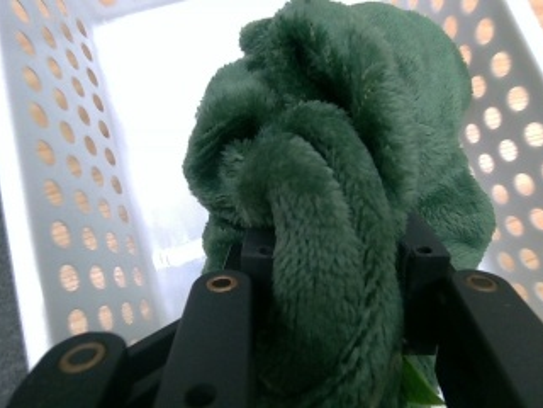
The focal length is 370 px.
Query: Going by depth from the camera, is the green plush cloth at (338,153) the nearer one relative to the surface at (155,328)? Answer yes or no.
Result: Yes.
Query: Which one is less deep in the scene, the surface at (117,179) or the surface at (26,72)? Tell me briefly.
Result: Should be the surface at (26,72).
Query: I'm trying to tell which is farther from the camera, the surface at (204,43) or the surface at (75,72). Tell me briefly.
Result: The surface at (204,43) is the more distant one.
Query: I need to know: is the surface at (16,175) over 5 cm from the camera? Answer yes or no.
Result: Yes.
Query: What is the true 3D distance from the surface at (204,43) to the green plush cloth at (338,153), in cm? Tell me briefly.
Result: About 15.8 cm, straight-line.
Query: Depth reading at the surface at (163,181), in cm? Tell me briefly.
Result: It's roughly 18.4 cm from the lens.
